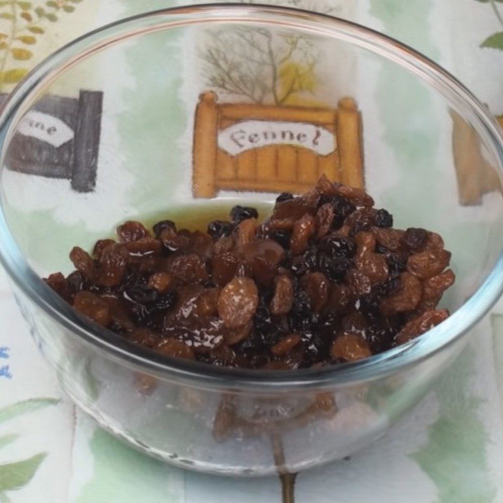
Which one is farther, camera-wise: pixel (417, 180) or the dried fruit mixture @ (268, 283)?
The more distant is pixel (417, 180).
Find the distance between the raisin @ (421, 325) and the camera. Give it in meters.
Around 0.434 meters.
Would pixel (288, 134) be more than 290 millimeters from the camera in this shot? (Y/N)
Y.
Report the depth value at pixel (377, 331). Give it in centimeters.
Looks like 44.3 centimeters.
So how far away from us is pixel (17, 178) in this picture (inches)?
Roughly 18.4 inches from the viewpoint.
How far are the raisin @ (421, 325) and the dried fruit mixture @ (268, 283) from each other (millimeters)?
53 millimeters
